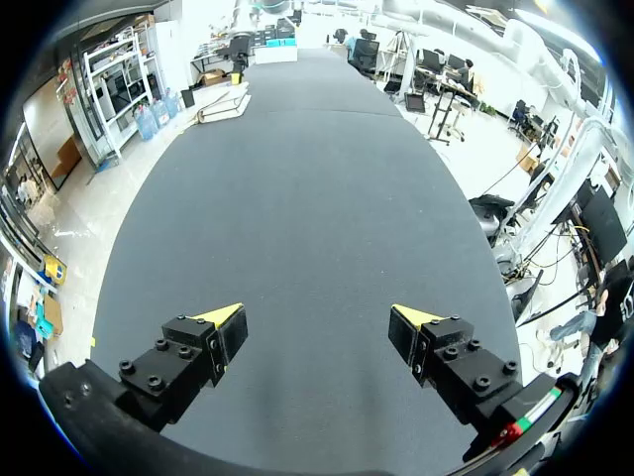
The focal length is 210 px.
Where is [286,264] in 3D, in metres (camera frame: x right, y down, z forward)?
(-0.038, 0.035, 0.261)

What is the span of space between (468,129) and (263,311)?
3.716 metres

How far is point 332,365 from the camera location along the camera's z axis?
0.634 ft

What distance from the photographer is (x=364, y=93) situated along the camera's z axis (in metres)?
0.658

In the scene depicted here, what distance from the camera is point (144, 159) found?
1868 mm

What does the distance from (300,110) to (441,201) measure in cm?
45.0

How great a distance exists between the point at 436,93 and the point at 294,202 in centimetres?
454.8

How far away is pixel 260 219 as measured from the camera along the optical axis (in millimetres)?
299

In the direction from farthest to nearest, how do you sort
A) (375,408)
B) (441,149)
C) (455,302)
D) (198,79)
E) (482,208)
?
(198,79), (441,149), (482,208), (455,302), (375,408)

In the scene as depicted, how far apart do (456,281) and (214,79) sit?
5.635m

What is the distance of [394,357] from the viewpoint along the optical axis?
196 millimetres

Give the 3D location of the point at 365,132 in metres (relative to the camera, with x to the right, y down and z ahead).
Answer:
(0.117, -0.253, 0.458)

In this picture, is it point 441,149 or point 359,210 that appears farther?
point 441,149

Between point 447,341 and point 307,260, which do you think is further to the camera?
point 307,260

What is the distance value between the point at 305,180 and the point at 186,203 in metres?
0.216

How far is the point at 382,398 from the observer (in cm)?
17.0

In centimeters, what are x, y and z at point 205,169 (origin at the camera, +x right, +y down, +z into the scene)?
(-22.6, -13.7, 36.9)

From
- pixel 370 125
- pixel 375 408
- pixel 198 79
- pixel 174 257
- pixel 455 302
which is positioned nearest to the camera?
pixel 375 408

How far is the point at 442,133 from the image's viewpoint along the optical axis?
2059 millimetres

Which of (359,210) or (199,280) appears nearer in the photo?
(199,280)

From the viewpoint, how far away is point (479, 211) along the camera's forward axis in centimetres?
88.4

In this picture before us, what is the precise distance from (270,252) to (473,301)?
0.296 m

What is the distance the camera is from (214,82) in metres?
3.556
